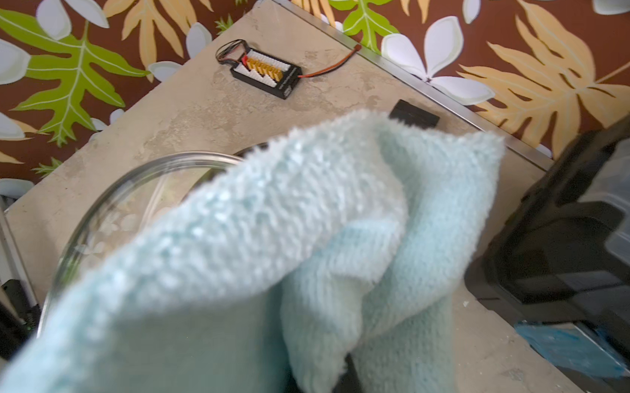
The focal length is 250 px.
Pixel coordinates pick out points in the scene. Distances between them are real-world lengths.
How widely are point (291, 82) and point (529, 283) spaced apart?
460 mm

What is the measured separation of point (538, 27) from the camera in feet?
1.021

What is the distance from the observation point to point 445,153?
0.071m

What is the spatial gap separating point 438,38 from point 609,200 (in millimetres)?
344

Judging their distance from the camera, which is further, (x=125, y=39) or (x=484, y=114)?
(x=125, y=39)

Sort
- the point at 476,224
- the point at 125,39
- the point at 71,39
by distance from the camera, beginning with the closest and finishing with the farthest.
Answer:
the point at 476,224 < the point at 71,39 < the point at 125,39

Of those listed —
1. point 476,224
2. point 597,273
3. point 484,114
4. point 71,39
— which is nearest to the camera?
point 476,224

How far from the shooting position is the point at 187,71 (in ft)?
1.885

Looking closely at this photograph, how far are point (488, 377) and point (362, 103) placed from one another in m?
0.425

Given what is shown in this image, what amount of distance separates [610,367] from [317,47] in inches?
23.28

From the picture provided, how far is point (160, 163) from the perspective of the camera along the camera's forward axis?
7.23 inches

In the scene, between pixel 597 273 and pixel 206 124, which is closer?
pixel 597 273

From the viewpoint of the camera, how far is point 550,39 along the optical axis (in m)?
0.310

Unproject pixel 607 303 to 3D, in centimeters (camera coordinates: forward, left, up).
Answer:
(16.8, -20.1, -6.9)

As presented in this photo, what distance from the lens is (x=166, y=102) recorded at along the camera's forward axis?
0.549 m

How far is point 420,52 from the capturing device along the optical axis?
46.1 centimetres

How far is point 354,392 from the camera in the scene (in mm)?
64

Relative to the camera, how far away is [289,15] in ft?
1.953

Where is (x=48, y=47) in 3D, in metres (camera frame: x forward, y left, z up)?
(0.458, 0.471, 0.246)

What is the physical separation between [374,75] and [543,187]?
33.7 cm

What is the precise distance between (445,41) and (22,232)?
0.825 meters

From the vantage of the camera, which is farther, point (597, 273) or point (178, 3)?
point (178, 3)

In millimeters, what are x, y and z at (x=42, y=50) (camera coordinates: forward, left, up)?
(454, 479, 239)
